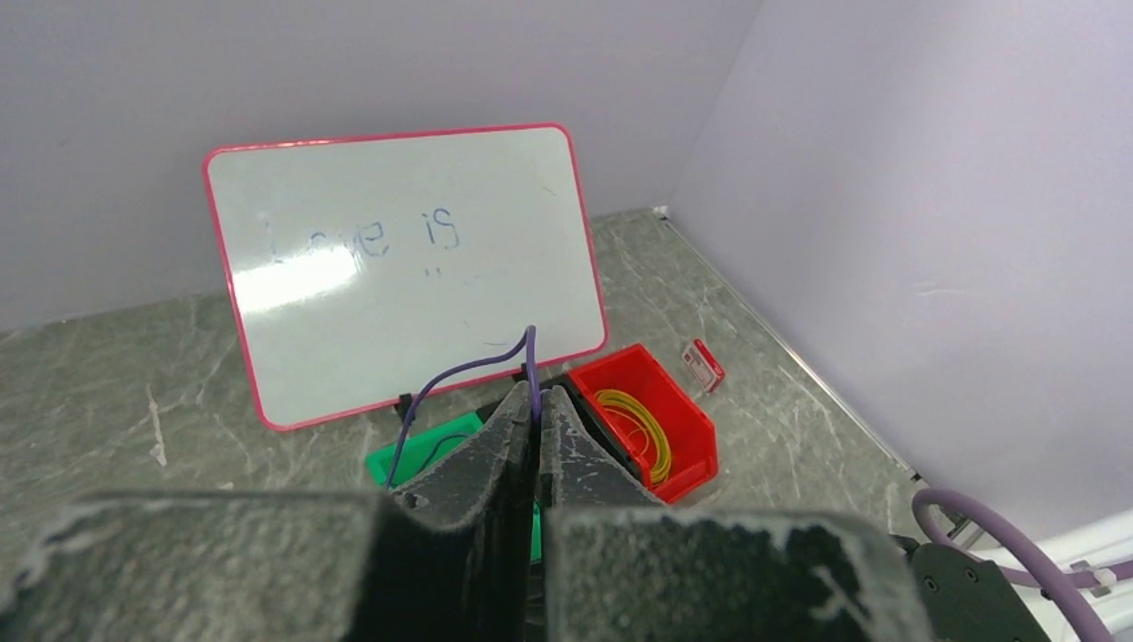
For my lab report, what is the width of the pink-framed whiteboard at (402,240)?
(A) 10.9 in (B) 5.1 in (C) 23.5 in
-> (A) 10.9 in
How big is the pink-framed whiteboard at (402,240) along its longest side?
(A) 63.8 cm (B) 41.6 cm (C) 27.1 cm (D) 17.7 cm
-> (B) 41.6 cm
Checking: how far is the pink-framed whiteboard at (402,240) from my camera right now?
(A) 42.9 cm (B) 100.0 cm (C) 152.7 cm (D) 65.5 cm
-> (D) 65.5 cm
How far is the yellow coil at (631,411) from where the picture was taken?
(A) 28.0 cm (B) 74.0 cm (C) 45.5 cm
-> (B) 74.0 cm
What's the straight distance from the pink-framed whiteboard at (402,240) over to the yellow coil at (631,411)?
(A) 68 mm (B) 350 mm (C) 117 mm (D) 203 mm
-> (B) 350 mm
